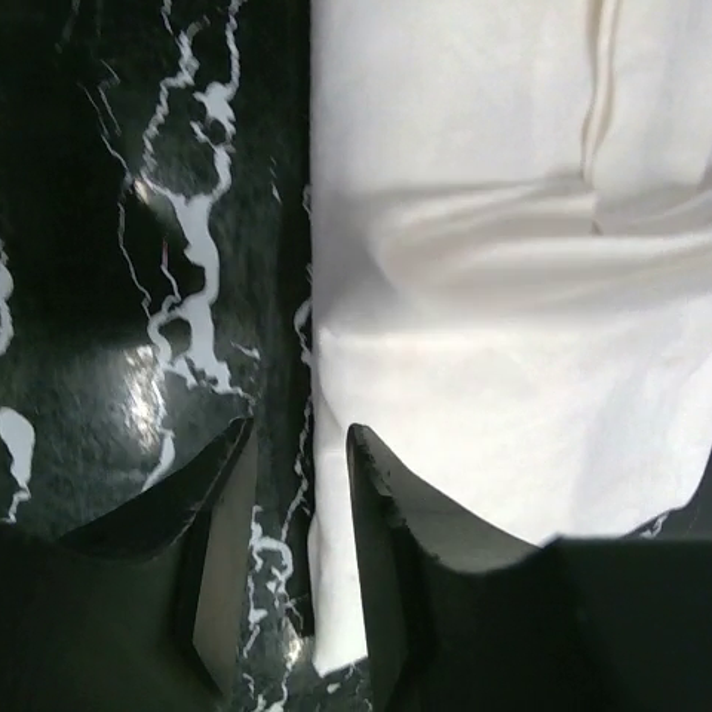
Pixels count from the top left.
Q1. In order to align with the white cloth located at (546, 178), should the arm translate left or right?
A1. right

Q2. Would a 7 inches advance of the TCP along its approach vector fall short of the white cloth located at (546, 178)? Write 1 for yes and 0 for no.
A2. 0

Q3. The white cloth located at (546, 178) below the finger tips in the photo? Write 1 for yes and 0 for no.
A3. 0

